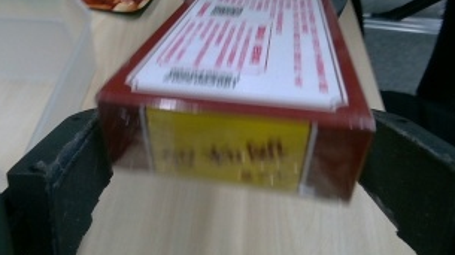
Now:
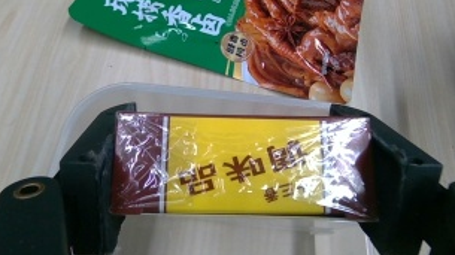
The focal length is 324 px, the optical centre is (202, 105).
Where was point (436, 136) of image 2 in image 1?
hidden
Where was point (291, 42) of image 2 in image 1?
out of view
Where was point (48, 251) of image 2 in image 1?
on the gripper
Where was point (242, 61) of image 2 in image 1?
out of view
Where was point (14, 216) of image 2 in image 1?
on the gripper
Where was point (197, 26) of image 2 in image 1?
out of view
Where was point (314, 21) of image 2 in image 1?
out of view
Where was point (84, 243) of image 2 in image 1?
on the gripper
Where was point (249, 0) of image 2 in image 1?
out of view
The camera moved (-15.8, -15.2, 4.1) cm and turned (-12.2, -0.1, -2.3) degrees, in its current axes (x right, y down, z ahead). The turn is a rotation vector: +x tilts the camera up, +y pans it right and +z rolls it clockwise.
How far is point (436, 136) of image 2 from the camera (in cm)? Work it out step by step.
Same point in image 1: hidden, so can't triangulate
Estimated depth: about 23.8 cm
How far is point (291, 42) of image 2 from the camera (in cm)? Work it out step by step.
Same point in image 1: out of view, so can't triangulate
Estimated depth: about 25.5 cm
